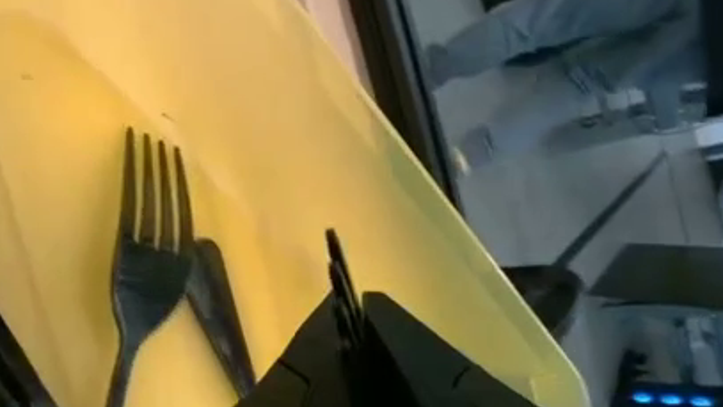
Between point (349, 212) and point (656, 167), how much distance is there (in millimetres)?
4454

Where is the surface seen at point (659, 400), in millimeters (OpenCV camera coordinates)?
(1330, 887, 2680)

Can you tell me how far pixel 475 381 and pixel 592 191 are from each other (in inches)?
128.85

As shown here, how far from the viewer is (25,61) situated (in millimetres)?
147

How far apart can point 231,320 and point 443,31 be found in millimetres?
2111

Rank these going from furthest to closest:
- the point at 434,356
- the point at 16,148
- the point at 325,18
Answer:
the point at 325,18
the point at 16,148
the point at 434,356

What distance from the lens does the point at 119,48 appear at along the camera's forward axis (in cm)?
16.5

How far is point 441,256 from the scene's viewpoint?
0.20 m

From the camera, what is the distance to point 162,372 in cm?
16.0

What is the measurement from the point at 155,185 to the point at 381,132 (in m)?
0.07

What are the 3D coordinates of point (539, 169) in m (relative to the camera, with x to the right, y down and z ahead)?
(0.773, -0.147, 2.619)

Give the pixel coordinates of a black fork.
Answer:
(336, 279)

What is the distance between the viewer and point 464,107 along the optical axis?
217.8 centimetres

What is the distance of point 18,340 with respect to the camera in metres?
0.13

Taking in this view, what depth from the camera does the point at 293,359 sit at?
2.94 inches

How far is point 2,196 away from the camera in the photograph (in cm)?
13.5

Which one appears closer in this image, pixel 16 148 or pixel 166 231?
pixel 16 148

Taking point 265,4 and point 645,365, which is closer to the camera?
point 265,4
